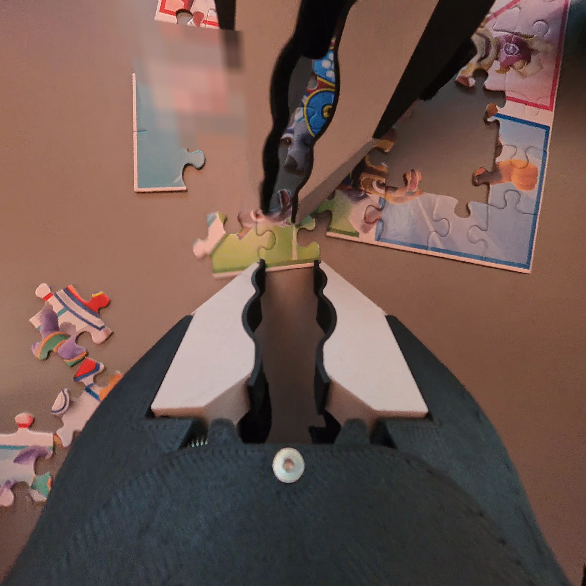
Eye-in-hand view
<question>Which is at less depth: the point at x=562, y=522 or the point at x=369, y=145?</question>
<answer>the point at x=369, y=145</answer>
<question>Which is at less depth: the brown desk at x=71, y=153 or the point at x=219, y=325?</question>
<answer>the point at x=219, y=325</answer>
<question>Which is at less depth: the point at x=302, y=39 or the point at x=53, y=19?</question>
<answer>the point at x=302, y=39</answer>
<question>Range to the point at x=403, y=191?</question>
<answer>16.0 centimetres</answer>
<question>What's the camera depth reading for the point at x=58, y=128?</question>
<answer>15.6 centimetres</answer>
